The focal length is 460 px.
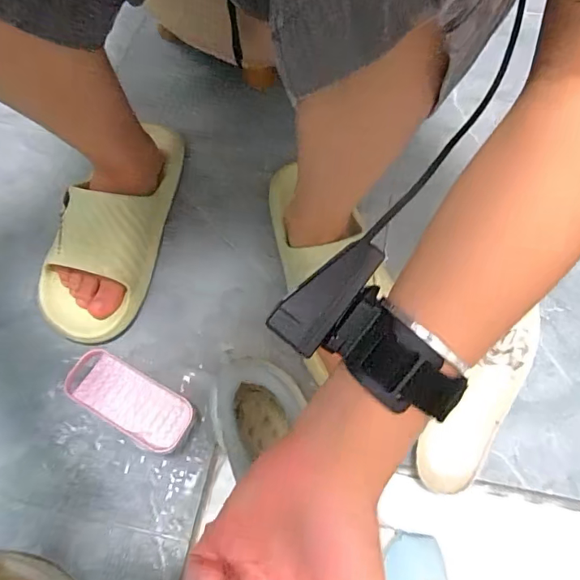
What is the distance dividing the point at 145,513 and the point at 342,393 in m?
0.27

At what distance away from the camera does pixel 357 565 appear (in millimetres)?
206

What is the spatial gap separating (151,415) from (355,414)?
9.72 inches

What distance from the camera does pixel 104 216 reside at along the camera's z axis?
17.67 inches

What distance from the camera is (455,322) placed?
0.21m

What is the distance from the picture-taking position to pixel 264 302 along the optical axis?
1.631ft

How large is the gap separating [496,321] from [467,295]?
18 mm

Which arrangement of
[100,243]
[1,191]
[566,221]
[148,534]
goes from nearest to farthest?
1. [566,221]
2. [148,534]
3. [100,243]
4. [1,191]

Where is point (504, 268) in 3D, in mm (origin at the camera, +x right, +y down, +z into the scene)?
(96, -10, 203)

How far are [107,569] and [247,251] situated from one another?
1.045 feet

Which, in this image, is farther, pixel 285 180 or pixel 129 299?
pixel 285 180

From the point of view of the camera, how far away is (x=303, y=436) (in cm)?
23.4

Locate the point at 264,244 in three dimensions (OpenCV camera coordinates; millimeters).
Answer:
(-28, -52, 520)

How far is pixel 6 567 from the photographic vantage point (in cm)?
37.2

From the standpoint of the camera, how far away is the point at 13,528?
401mm

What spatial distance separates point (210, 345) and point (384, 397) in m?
0.28

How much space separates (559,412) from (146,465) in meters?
0.39

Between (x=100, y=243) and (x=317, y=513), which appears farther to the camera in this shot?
(x=100, y=243)

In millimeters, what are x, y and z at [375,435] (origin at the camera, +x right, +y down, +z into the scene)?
(41, 68, 219)

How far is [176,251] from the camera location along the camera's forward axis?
0.51 metres

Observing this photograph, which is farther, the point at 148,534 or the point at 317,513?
the point at 148,534

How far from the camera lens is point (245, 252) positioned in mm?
515

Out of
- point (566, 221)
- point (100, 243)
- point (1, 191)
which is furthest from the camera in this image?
point (1, 191)
